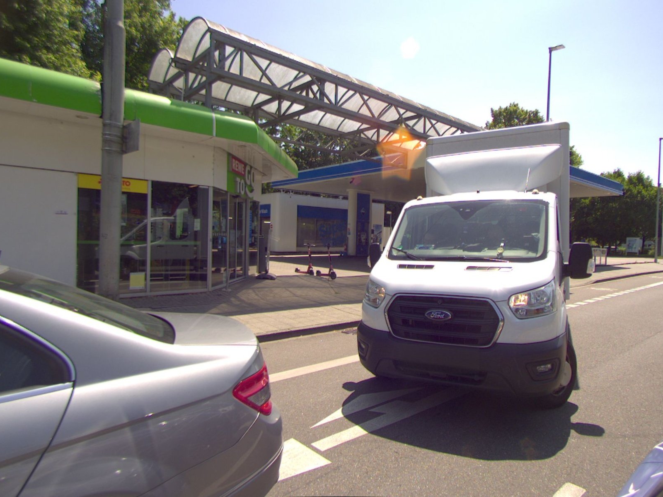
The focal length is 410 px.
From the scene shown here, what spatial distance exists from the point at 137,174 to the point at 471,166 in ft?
21.8

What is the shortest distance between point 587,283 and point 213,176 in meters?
14.9

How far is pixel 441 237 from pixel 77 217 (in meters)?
6.84

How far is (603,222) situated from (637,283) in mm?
44394

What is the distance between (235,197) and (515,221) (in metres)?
7.86

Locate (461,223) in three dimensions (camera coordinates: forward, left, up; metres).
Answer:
(5.41, -1.72, 0.32)

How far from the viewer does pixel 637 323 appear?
8.15 meters

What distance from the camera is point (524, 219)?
614 centimetres

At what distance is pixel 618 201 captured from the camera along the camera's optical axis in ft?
170

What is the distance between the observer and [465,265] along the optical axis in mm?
3897

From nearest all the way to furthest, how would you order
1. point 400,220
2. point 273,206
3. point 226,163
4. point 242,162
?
point 400,220, point 226,163, point 242,162, point 273,206

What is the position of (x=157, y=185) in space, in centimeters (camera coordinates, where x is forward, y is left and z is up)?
(895, 376, 131)

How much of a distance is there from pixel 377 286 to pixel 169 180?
6.50 meters

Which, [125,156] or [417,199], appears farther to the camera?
[125,156]

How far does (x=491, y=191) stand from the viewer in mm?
5584

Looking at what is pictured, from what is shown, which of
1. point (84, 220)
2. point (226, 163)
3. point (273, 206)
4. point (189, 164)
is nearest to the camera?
point (84, 220)

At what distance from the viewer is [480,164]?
19.5 feet

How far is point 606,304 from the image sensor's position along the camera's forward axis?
419 inches

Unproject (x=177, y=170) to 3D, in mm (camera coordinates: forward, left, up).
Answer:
(9144, 3393, 1667)

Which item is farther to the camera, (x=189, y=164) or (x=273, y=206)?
(x=273, y=206)

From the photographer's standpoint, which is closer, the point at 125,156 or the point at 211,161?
the point at 125,156

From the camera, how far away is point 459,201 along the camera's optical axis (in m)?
4.94

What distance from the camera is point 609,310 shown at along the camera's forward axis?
32.2 feet
